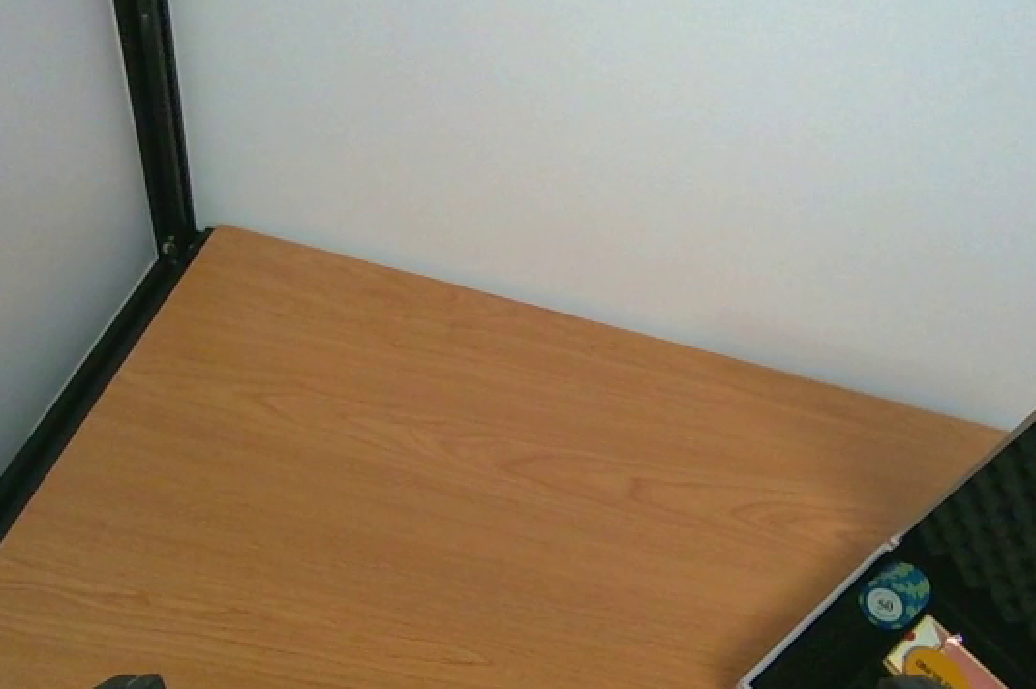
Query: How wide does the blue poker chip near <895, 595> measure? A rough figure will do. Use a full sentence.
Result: The width across the blue poker chip near <895, 595> works out to 56 millimetres.
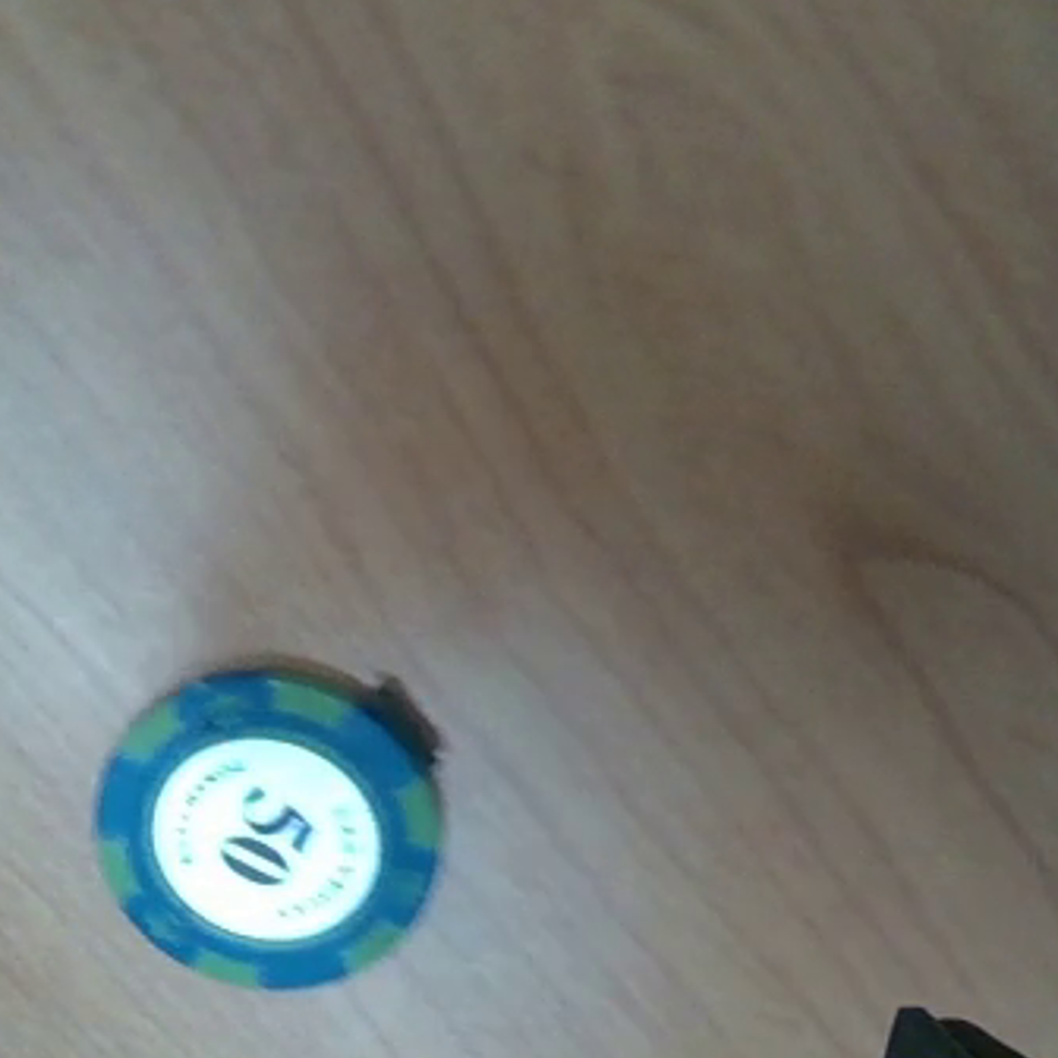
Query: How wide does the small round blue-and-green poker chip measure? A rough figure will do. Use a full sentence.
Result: The width across the small round blue-and-green poker chip works out to 39 millimetres.
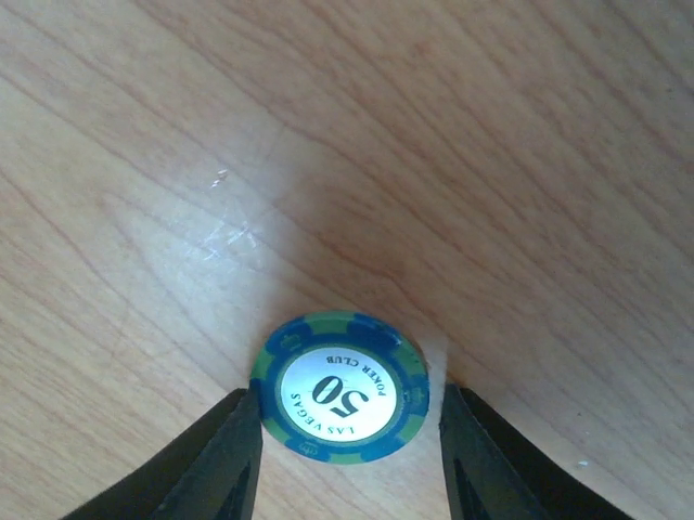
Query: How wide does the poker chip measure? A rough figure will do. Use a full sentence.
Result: The width across the poker chip works out to 38 millimetres.
